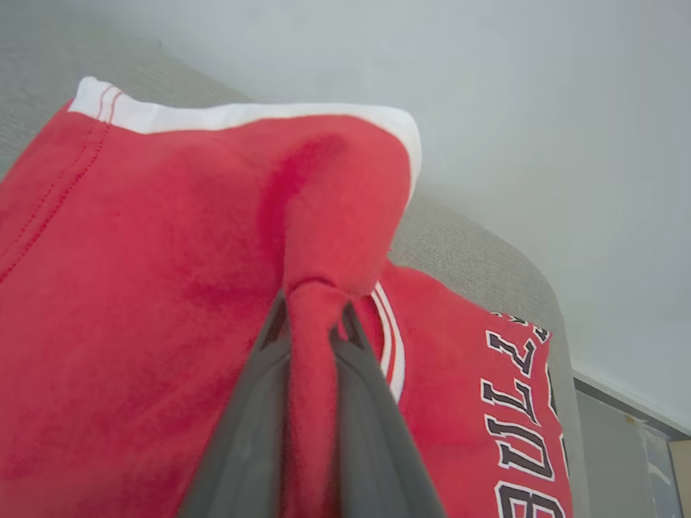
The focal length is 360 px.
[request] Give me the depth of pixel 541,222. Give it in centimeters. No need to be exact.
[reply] ~49 centimeters.
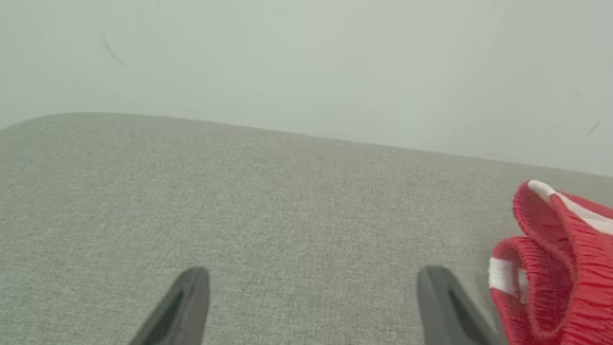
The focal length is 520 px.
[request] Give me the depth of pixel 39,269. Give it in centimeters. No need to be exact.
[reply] ~27 centimeters.
